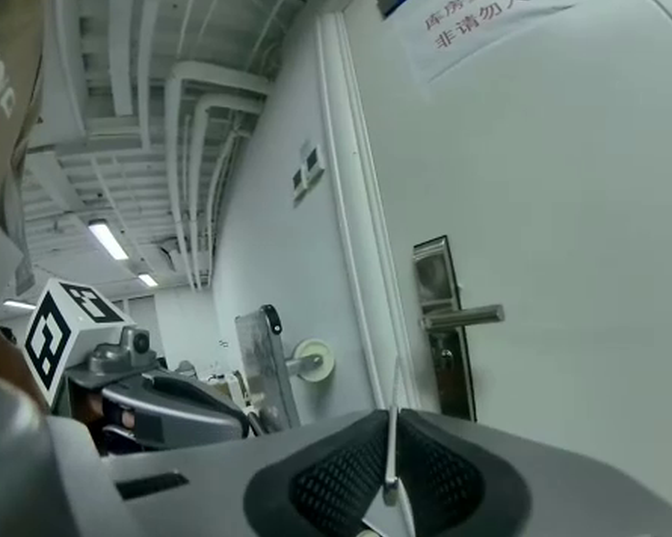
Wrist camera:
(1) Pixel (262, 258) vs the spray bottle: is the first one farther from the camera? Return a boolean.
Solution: not visible
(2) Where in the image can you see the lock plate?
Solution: (432, 273)
